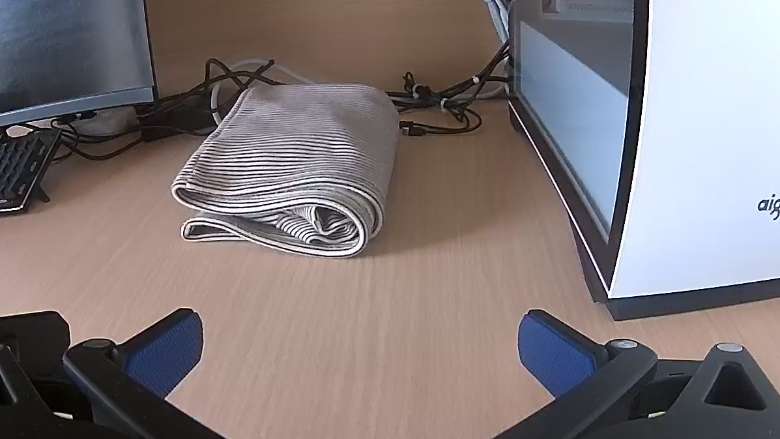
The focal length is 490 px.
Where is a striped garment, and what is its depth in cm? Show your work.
Pixel: (295, 171)
Edges: (194, 152), (390, 177)
Apparent size = sqrt((390 - 194)**2 + (177 - 152)**2) = 198 px
Physical size ~ 15.3 cm
Distance from the camera = focal length * physical size / apparent size = 490 * 15.3 / 198 = 37.9 cm
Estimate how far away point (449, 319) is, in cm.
27.2
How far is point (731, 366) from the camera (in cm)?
6.9
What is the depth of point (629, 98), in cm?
20.4
